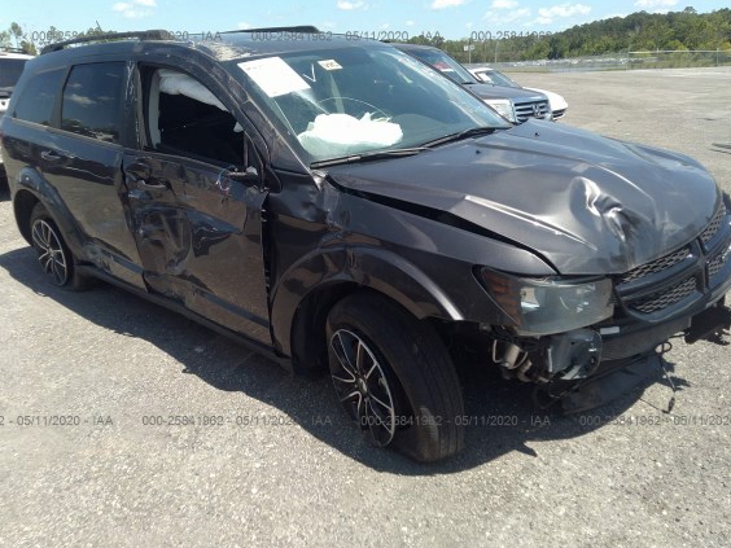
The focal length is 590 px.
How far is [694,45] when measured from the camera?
2687 inches

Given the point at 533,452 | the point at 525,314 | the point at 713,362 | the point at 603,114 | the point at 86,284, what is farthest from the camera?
the point at 603,114

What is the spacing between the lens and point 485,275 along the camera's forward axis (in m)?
2.18

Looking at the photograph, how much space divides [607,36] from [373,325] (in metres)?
85.9

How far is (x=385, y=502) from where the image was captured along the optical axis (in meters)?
2.57

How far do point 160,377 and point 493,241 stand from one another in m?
2.37

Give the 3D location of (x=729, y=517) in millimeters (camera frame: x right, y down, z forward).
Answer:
(1424, 954, 2382)

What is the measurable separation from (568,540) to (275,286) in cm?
168

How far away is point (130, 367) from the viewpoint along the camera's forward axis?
12.4 ft

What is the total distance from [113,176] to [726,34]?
91.1 m

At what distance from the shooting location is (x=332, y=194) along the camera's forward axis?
262 cm

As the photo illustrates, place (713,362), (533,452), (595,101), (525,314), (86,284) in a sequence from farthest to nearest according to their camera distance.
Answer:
(595,101) → (86,284) → (713,362) → (533,452) → (525,314)

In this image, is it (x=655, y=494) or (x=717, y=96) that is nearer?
(x=655, y=494)

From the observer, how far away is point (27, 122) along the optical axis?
475 centimetres

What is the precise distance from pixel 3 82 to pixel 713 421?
366 inches

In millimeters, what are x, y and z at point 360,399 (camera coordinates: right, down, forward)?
(-22, 597, 2840)

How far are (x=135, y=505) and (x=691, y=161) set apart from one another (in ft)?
10.7

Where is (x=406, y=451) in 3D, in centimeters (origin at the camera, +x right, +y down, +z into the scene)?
(19, 81, 274)

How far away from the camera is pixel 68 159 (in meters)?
4.20

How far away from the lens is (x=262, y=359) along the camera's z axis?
3.77 m

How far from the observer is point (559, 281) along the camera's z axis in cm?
217

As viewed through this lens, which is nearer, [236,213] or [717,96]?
[236,213]
